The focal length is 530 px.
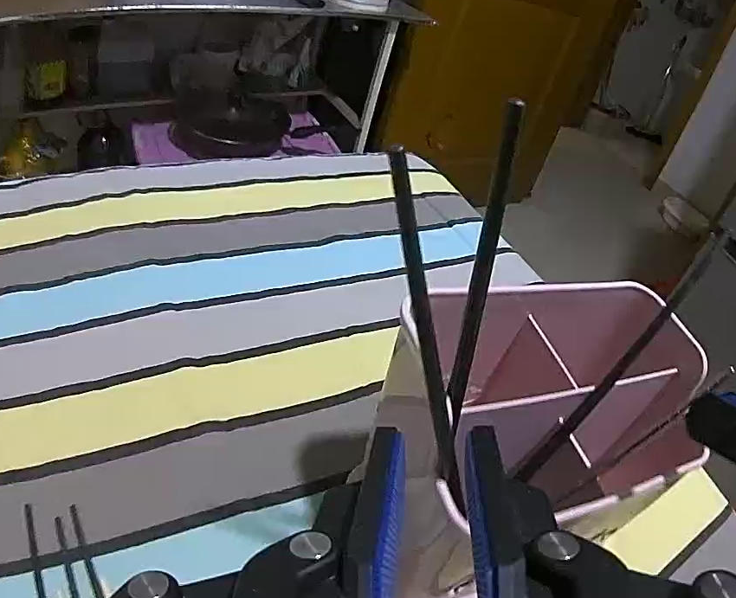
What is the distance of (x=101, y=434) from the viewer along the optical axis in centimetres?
27.5

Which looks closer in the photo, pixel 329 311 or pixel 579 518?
pixel 579 518

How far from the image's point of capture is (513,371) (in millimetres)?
251

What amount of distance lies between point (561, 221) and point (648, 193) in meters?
1.000

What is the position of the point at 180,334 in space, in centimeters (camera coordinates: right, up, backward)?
(-12.7, -2.3, -34.3)

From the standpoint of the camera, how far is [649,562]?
0.274 m

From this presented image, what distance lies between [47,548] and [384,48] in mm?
1263

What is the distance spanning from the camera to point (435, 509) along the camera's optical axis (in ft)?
0.618

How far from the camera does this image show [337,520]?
0.089 m

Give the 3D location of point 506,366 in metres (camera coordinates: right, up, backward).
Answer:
(0.068, -0.034, -0.256)

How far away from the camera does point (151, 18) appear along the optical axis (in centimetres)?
119.2

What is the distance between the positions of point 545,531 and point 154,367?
291 millimetres

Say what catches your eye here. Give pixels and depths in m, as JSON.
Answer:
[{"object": "pink caddy", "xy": [626, 296], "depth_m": 0.255}]

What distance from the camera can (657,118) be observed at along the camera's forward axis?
341.9 cm

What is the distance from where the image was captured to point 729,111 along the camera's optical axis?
2.208m

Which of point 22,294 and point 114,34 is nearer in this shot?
point 22,294

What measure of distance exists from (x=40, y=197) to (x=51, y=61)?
98.1 cm

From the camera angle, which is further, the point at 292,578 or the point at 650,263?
the point at 650,263
